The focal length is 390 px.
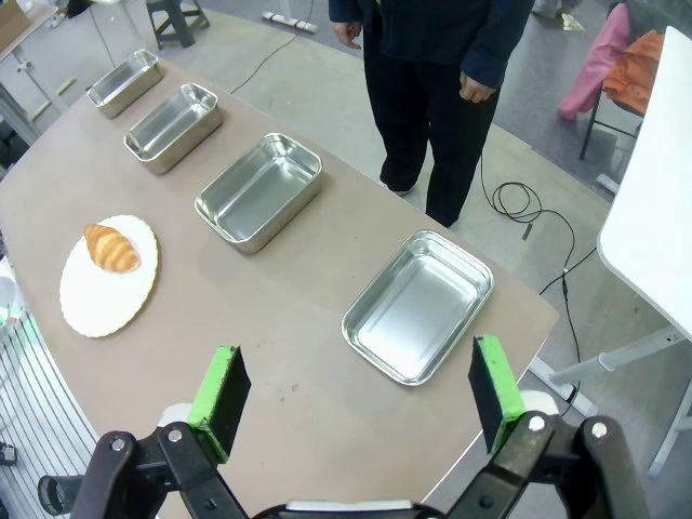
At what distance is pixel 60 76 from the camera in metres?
2.392

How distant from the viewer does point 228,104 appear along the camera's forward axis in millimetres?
722

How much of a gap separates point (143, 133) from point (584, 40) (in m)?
2.827

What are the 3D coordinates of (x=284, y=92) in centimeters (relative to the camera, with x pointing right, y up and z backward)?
(-33.7, 95.8, -197.9)

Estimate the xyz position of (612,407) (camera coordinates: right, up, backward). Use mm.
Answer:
(1016, -534, -1185)

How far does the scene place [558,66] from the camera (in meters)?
1.942

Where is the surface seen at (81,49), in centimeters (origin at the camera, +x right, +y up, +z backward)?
(-237.3, 195.5, -252.6)

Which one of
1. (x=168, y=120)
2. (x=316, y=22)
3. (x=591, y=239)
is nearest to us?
(x=168, y=120)

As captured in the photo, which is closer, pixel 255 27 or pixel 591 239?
pixel 591 239

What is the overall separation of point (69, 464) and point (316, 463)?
1.882 ft

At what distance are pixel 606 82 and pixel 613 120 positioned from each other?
61.4cm

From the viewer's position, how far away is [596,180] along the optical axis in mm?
1589

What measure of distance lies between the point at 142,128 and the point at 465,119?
78.4cm

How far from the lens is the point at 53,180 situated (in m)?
0.712

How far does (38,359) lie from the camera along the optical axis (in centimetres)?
68.7

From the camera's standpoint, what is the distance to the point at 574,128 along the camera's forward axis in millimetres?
1731

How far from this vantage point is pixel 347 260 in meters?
0.558

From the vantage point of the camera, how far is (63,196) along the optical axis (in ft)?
2.249

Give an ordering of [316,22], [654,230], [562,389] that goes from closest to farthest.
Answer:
1. [654,230]
2. [562,389]
3. [316,22]

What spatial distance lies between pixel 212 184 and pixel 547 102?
1.970 metres

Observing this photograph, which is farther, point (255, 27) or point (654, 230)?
point (255, 27)

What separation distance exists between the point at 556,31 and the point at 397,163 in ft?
6.305

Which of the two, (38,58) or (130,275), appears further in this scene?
(38,58)
